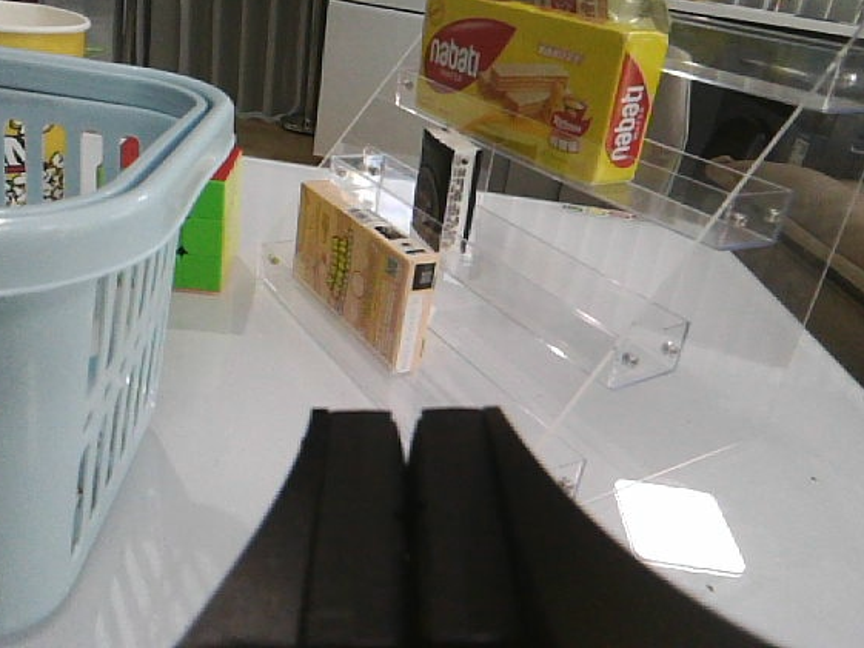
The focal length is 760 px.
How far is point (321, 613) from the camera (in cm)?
7.3
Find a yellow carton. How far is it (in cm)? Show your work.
Location: (553, 85)
Opposite edges: (520, 154), (550, 9)
Size in pixels = sqrt((550 - 520)^2 + (154 - 9)^2) = 148 px
Actual size ≈ 9.3 cm
Distance from the camera = focal length * actual size / size in pixels = 760 * 9.3 / 148 = 47.8 cm
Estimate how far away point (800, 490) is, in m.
0.460
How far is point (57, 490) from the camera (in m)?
0.270
